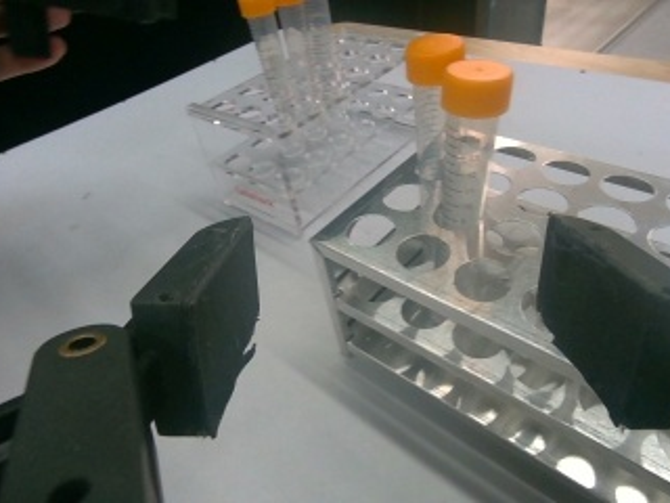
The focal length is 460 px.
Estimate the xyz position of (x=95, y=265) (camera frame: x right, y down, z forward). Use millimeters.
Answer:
(-154, 9, 305)

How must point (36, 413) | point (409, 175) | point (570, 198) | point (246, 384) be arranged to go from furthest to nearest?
point (246, 384), point (409, 175), point (570, 198), point (36, 413)

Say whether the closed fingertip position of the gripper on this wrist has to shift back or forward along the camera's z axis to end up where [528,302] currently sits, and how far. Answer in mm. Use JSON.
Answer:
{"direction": "forward", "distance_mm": 24}

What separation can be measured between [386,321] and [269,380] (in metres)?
0.072

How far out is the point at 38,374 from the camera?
0.065 metres

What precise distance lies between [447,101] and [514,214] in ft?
0.171

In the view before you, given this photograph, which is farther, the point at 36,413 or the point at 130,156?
the point at 130,156

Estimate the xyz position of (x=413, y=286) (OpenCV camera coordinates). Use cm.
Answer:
(2.6, 1.1, 14.9)

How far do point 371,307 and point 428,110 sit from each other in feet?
0.260

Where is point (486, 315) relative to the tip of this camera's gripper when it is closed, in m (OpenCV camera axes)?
(0.029, 0.013, 0.023)

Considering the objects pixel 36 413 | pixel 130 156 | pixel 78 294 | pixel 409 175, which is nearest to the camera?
pixel 36 413

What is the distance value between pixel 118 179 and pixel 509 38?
1.715 metres

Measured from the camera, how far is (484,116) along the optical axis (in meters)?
0.132

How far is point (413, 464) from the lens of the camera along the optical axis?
177mm

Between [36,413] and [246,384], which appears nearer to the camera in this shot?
[36,413]

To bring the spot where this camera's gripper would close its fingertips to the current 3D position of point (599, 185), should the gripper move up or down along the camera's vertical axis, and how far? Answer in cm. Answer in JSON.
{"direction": "up", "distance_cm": 3.2}

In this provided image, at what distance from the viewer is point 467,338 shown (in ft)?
0.510

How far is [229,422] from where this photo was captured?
8.05 inches

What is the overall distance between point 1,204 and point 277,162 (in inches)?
10.43

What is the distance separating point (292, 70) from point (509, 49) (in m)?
0.330

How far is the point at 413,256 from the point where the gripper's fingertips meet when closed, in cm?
4.9

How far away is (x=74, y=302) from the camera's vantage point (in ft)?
0.922

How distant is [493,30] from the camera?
1545 mm

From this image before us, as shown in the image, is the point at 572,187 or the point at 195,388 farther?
the point at 572,187

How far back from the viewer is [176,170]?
38.0cm

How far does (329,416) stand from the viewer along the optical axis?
0.198m

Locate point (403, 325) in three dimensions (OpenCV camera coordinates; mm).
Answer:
(27, 29, 175)
